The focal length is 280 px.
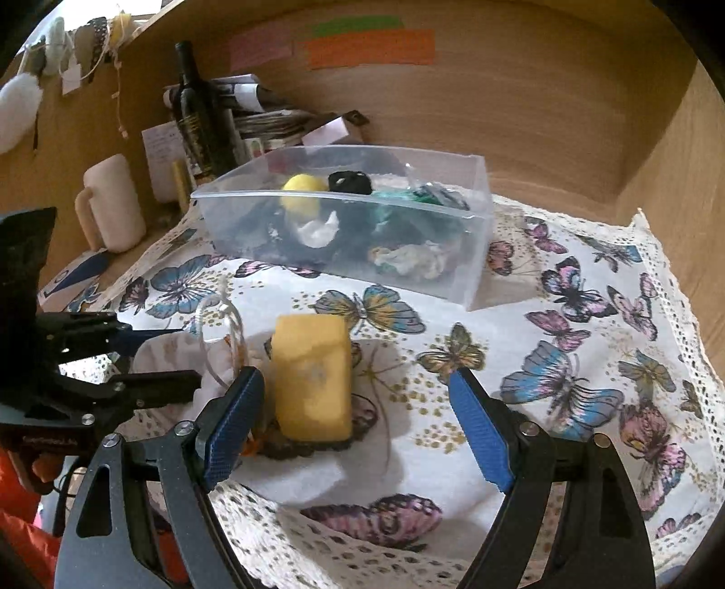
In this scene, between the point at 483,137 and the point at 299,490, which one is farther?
the point at 483,137

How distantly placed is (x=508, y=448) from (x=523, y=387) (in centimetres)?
9.2

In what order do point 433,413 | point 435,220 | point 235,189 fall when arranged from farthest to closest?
point 235,189 → point 435,220 → point 433,413

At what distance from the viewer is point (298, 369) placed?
0.122 m

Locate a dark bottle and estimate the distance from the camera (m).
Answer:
(197, 113), 0.270 m

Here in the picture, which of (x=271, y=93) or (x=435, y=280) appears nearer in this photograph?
(x=435, y=280)

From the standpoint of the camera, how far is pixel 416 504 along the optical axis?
0.089 meters

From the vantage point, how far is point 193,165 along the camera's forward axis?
0.320 m

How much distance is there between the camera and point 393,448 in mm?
121

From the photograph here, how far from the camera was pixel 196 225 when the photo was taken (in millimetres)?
323

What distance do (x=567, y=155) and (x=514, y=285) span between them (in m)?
0.286

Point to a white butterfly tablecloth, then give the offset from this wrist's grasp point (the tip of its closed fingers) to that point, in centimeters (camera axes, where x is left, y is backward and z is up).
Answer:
(566,362), offset (-13.3, -0.8, -0.3)

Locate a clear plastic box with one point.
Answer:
[476, 253]

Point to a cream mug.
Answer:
(111,204)

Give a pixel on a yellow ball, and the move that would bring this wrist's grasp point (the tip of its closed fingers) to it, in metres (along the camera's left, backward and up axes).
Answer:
(301, 202), offset (0.040, -0.059, 0.106)

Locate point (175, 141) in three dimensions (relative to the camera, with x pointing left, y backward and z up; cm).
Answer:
(30.9, -34.8, 27.3)

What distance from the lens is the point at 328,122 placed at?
347 mm

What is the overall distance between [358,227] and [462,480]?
0.539ft

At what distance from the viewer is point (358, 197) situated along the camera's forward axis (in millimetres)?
170

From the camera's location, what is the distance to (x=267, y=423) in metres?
0.123

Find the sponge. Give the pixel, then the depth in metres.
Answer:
[312, 380], 0.118 metres

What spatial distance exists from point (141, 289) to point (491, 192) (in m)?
0.487

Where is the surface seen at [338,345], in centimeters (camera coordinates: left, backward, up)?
(0.8, -13.3, -2.1)
